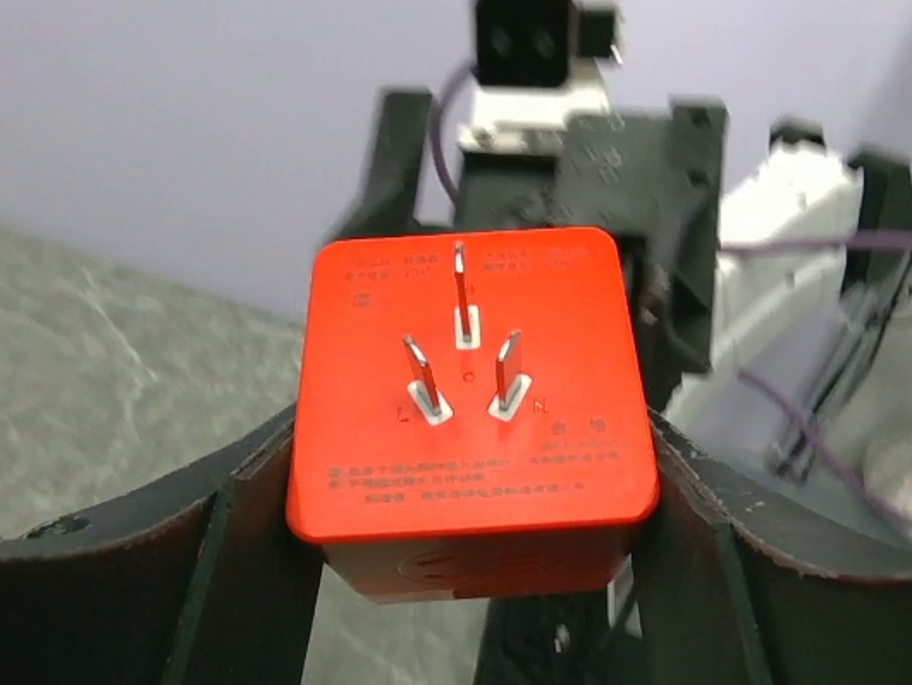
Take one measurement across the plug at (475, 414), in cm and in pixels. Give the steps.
True size: about 5.7 cm
Edges: (297, 423), (644, 407)
Apparent size = sqrt((644 - 297)^2 + (423 - 407)^2) = 347 px
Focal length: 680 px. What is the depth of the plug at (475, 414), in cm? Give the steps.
Depth = focal length * true size / apparent size = 680 * 5.7 / 347 = 11.2 cm
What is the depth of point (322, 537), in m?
0.10
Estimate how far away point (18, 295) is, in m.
0.63
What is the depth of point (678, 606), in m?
0.10
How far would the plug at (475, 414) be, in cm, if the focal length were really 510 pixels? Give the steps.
Depth = focal length * true size / apparent size = 510 * 5.7 / 347 = 8.4 cm
